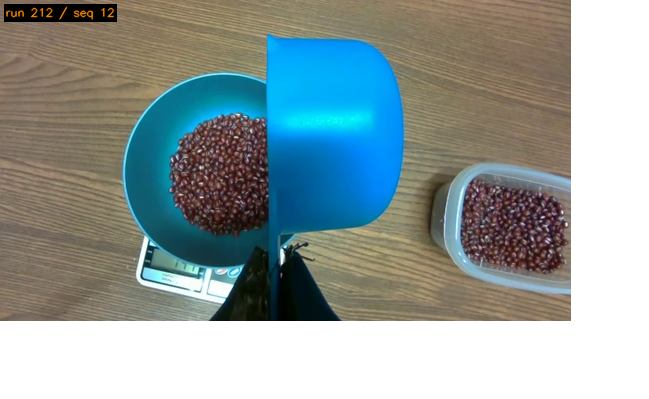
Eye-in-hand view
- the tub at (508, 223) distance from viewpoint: 33.0 cm
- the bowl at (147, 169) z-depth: 26.4 cm
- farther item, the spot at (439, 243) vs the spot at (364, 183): The spot at (439, 243)
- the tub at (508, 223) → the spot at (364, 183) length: 34.2 cm
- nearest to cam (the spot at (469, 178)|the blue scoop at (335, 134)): The blue scoop at (335, 134)
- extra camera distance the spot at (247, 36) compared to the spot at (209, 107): 7.2 cm
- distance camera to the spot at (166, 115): 26.6 cm
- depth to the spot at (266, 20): 37.1 cm
